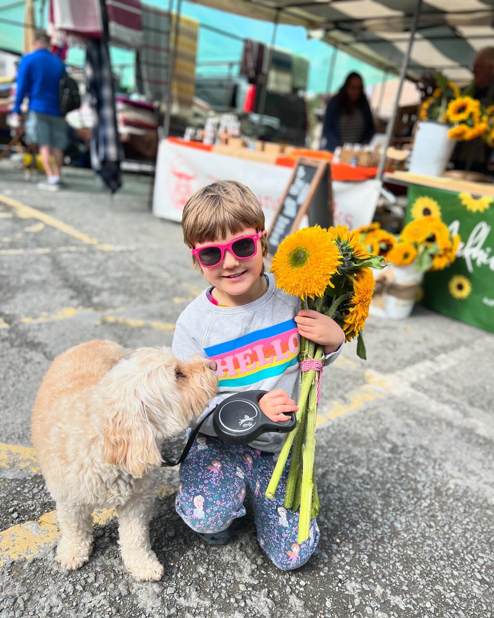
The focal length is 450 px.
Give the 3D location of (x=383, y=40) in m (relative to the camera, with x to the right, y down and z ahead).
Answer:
(2.80, -5.52, 9.27)

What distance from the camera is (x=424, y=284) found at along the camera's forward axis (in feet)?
17.2

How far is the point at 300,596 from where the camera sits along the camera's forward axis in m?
1.80

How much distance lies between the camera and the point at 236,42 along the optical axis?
13750 millimetres

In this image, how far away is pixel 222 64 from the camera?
50.4 ft

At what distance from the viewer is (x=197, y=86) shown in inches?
643

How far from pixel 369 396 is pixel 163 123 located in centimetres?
812

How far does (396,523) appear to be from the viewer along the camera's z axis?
2256 millimetres

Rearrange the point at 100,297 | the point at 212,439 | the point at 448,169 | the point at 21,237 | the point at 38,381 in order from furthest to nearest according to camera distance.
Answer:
the point at 448,169 > the point at 21,237 > the point at 100,297 > the point at 38,381 > the point at 212,439

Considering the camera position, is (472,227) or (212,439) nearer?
(212,439)

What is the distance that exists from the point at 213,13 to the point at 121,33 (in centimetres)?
335

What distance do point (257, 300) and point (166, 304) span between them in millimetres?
2608

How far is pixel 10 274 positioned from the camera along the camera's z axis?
14.7 ft

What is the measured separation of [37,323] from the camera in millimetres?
3635

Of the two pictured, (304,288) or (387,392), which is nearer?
(304,288)

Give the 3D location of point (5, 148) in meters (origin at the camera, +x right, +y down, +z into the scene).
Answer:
(-5.88, -3.90, 10.96)

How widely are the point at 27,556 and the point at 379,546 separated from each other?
1.53 metres

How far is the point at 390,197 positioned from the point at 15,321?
413 centimetres

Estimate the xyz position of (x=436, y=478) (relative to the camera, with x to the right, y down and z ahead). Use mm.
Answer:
(1102, 980, 2613)

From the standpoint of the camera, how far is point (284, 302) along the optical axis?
6.22 ft

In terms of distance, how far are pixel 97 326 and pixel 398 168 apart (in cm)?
445

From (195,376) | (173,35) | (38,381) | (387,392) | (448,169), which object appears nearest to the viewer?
(195,376)
